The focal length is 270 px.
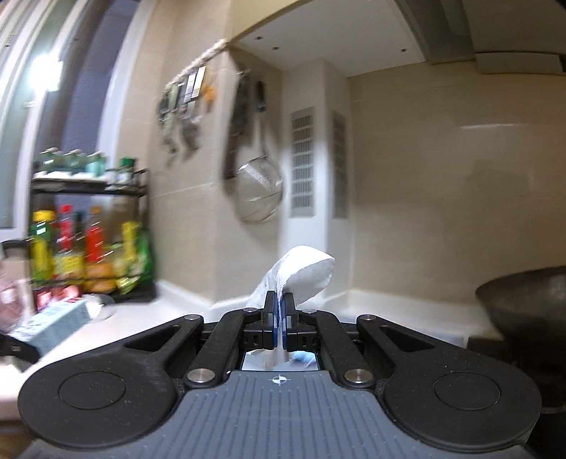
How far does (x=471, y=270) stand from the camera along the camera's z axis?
1.733 feet

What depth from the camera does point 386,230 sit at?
0.683 meters

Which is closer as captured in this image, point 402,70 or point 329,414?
point 329,414

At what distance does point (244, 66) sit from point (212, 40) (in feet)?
0.478

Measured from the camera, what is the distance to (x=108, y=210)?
2.580 feet

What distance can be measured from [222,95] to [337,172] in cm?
35.4

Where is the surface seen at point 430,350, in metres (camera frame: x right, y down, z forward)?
(0.042, 0.034, 0.061)

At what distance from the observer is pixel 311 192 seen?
2.219 ft

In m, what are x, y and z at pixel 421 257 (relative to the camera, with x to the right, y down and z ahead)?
(0.356, 0.071, 0.619)

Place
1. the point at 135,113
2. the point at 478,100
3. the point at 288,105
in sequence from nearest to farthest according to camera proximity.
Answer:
the point at 478,100
the point at 288,105
the point at 135,113

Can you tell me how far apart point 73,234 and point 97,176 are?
18.6 centimetres

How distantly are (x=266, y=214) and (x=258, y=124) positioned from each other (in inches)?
9.27

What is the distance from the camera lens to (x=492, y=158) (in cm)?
49.1

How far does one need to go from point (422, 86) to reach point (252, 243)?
64.8 centimetres

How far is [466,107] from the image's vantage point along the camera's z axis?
0.524 metres

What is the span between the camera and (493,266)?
49.1 cm

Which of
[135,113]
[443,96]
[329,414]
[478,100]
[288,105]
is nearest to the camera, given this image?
[329,414]

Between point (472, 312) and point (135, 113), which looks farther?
point (135, 113)

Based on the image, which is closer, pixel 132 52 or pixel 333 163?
pixel 333 163

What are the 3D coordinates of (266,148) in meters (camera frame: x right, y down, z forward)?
(-0.043, -0.214, 0.682)

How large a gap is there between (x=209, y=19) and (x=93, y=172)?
603 mm

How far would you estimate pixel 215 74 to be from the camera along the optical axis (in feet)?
1.928

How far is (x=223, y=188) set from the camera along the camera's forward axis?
59.8 centimetres
